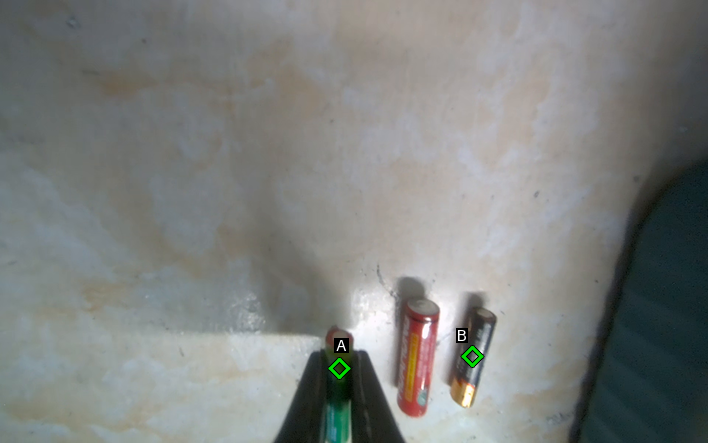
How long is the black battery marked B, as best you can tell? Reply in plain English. I'd put the black battery marked B at 0.044m.
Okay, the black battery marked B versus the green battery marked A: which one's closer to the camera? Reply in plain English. Looks like the green battery.
